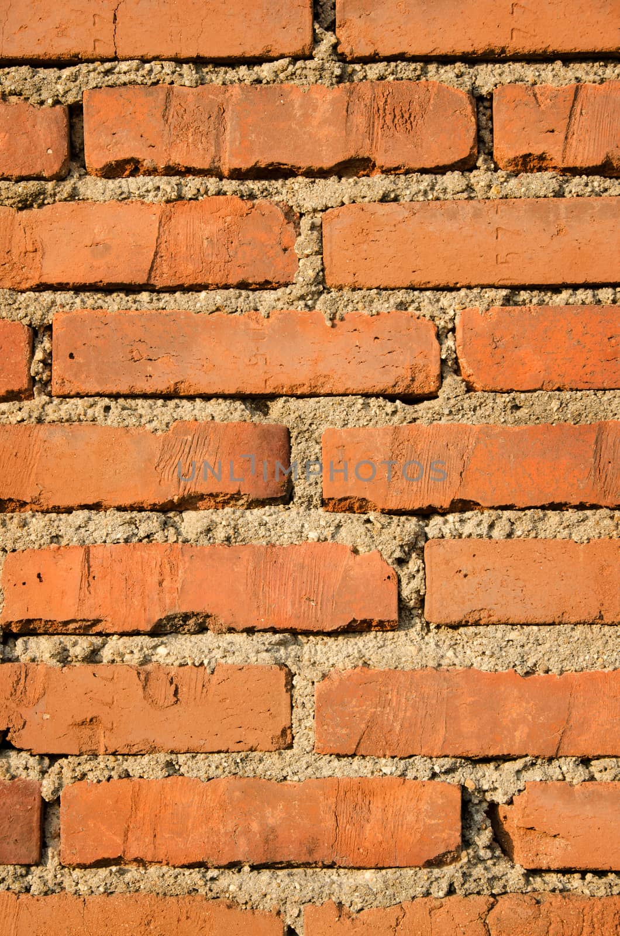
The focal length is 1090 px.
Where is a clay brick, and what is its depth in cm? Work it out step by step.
Pixel: (262, 822)
Endpoints: (60, 822), (459, 822)
Apparent size = 459 − 60 = 399 px
Actual size ≈ 24.0 cm
Depth = focal length × actual size / apparent size = 1090 × 24.0 / 399 = 65.6 cm
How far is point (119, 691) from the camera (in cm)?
66.6
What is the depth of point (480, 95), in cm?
69.3
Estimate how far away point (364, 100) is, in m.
0.686
